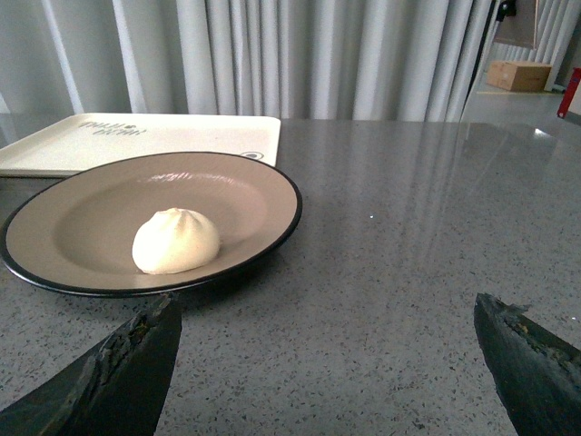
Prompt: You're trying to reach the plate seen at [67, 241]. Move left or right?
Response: My answer: left.

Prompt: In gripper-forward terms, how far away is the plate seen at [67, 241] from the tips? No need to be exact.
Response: Something like 6 inches.

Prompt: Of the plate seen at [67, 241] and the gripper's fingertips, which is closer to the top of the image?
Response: The plate seen at [67, 241] is closer to the top edge than the gripper's fingertips.

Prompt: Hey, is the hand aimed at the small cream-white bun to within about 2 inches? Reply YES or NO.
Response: NO.

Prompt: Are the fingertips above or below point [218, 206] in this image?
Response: In the image, the fingertips are below point [218, 206].

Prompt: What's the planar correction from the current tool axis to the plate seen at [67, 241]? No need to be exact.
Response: You'd move 7 inches left and 3 inches down.

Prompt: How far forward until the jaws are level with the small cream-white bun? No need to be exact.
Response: The small cream-white bun is 4 inches ahead.

